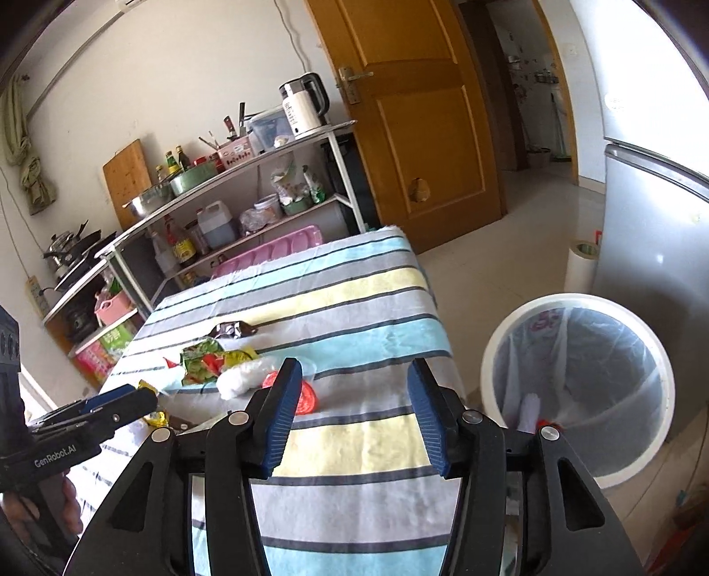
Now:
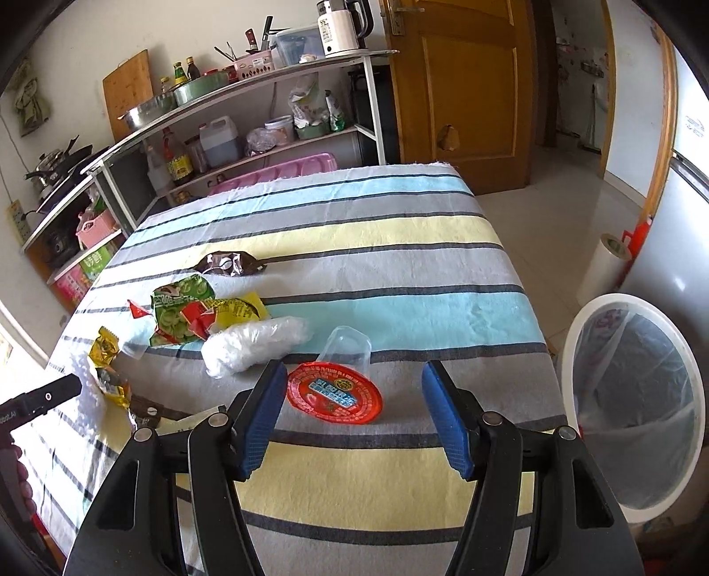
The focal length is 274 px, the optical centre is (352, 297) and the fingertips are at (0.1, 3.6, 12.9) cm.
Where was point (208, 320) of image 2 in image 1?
[220, 363]
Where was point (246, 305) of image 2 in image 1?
[243, 353]
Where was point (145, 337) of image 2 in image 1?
[176, 384]
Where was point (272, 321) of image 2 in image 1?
[259, 359]
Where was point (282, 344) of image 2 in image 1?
[265, 372]
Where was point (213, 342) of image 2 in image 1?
[223, 376]
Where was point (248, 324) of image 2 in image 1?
[244, 363]
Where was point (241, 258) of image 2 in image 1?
[240, 325]
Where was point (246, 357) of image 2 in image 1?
[244, 383]
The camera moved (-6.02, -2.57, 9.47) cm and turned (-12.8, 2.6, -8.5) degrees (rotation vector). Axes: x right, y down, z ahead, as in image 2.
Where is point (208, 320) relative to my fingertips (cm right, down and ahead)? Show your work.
Match in image 1: (220, 363)
Lens distortion: too large to triangulate
Depth: about 16.2 cm
Right of the camera: about -9.4 cm
Down from the camera: about 1.5 cm
From the fingertips = (right, down, depth) - fingertips = (-9.4, 1.5, 16.2) - (0.1, 3.6, 12.9) = (-9.5, -2.1, 3.3) cm
Is that point where the fingertips would close? no
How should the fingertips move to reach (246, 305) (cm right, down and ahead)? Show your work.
Match in image 1: (243, 353)
Lens distortion: too large to triangulate
Depth: about 18.0 cm
Right of the camera: about -7.4 cm
Down from the camera: about 0.5 cm
From the fingertips = (right, down, depth) - fingertips = (-7.4, 0.5, 18.0) - (0.1, 3.6, 12.9) = (-7.5, -3.1, 5.1) cm
Is that point where the fingertips would close? no
